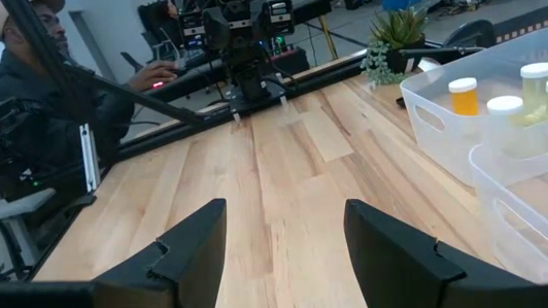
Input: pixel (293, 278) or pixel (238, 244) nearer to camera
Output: pixel (293, 278)
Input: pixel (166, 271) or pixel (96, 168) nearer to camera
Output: pixel (166, 271)
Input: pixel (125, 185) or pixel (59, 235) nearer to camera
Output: pixel (59, 235)
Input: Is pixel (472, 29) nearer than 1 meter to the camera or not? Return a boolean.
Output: True
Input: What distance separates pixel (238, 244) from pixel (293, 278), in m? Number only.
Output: 0.086
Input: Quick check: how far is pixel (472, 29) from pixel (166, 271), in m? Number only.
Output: 0.714
